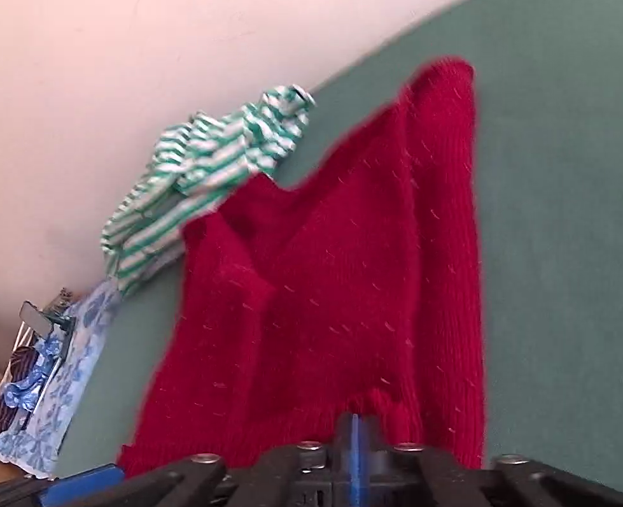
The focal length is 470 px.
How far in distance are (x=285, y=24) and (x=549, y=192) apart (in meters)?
0.48

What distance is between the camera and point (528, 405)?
177 mm

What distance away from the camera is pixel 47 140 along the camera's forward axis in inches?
32.41

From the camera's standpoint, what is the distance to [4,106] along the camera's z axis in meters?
0.77

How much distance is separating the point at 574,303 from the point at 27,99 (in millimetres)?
932

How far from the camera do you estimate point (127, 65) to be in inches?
27.11

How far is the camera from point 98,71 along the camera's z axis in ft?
2.30

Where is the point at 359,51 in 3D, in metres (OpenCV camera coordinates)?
(0.058, -0.277, 0.607)

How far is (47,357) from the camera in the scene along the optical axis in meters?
0.90

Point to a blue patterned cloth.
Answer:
(72, 385)

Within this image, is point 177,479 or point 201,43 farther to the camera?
point 201,43

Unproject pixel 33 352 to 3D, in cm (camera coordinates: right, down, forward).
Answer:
(-63.7, 19.9, 92.8)

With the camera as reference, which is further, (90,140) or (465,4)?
(90,140)

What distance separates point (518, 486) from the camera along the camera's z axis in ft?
0.23

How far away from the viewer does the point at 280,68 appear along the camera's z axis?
2.134ft

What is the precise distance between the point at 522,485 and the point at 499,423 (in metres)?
0.12

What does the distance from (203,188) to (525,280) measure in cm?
38.2

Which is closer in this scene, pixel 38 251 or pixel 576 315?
pixel 576 315
